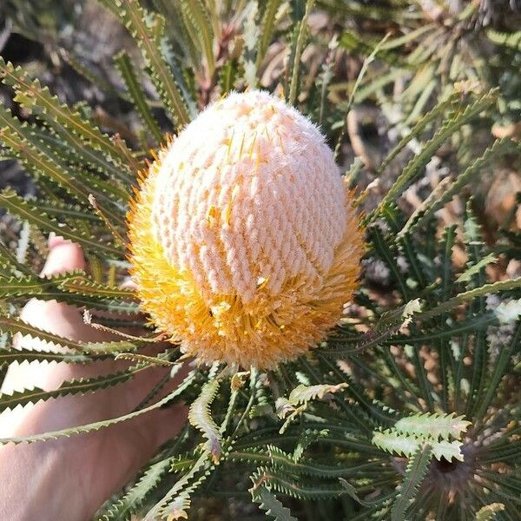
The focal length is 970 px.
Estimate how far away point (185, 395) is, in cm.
39.9
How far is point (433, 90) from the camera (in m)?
0.495
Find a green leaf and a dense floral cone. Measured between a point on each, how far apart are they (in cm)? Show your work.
Green leaf: pixel (432, 148), depth: about 39.5 cm
Dense floral cone: pixel (247, 234), depth: about 35.1 cm
Gap across the image: about 8.4 cm
Depth gap = 39.5 - 35.1 = 4.4 cm
Distance = sqrt(gap across the image^2 + depth gap^2) = sqrt(8.4^2 + 4.4^2) = 9.5 cm
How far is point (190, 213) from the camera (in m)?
0.354
